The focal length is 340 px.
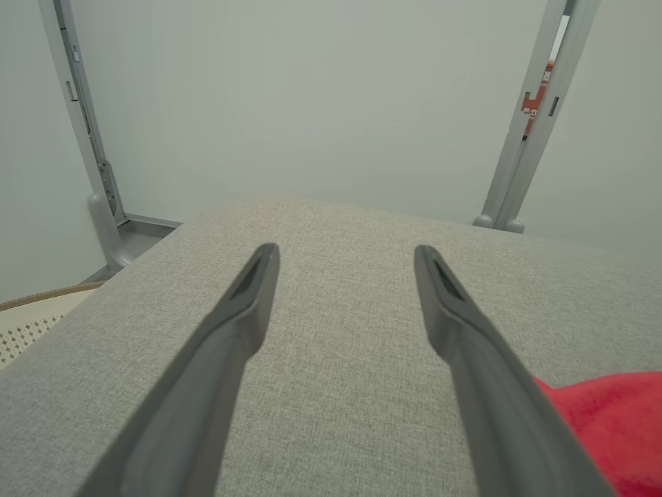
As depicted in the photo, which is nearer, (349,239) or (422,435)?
(422,435)

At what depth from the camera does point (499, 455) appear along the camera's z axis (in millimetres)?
55

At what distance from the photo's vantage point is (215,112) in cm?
74.7

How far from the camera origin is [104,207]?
70.2cm

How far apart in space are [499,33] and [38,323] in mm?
945

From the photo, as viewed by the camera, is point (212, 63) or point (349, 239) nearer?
point (349, 239)

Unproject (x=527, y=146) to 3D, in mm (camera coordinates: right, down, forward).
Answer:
(393, -203, 656)

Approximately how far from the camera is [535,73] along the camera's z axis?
588mm

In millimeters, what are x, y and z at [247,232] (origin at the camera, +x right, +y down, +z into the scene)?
(-93, -18, 383)

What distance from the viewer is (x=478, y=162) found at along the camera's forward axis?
68.8 cm

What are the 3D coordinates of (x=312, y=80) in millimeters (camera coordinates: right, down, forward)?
(-35, -342, 671)

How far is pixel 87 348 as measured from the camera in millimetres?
245

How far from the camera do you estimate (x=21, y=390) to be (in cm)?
21.7

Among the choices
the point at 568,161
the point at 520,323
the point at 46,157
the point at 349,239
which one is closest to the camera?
the point at 520,323

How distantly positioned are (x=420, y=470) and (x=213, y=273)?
231mm

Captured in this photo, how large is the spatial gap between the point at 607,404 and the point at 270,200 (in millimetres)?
407

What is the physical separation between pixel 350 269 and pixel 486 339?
0.251 m

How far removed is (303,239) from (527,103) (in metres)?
0.542

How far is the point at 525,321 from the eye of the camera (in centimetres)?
27.6

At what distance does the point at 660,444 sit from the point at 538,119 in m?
0.625

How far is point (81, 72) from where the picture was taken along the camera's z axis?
75.2cm

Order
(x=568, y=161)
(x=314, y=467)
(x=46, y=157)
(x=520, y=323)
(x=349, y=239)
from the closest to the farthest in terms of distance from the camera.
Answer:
(x=314, y=467)
(x=520, y=323)
(x=349, y=239)
(x=46, y=157)
(x=568, y=161)

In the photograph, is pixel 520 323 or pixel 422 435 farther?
pixel 520 323
